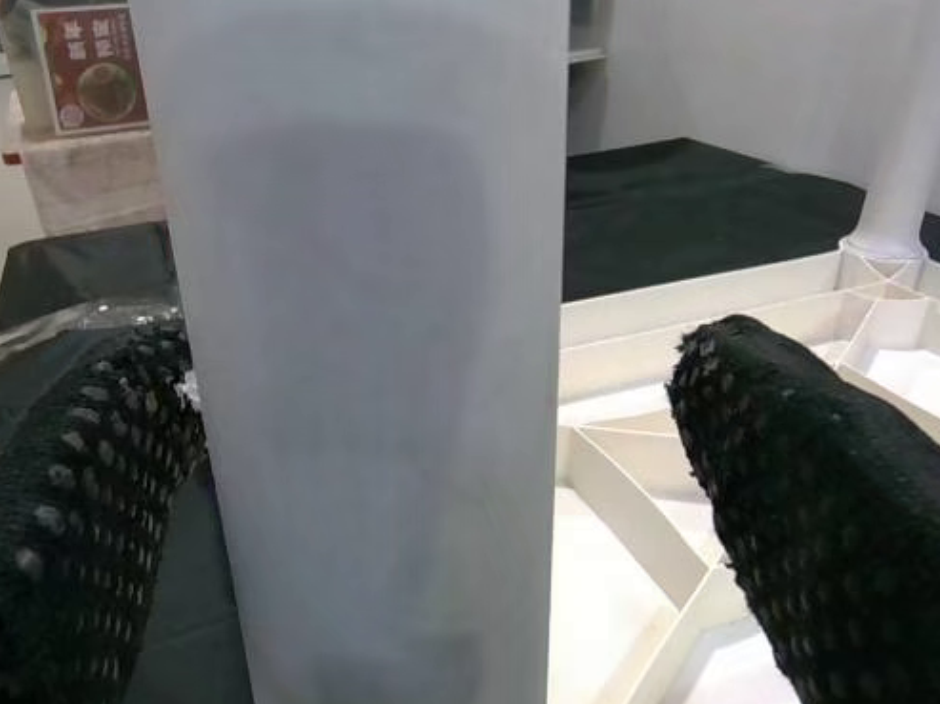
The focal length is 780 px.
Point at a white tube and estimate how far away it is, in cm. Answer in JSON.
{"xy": [353, 20], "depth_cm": 6.6}
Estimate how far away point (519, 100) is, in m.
0.07
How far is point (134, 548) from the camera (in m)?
0.08
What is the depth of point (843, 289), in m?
0.57
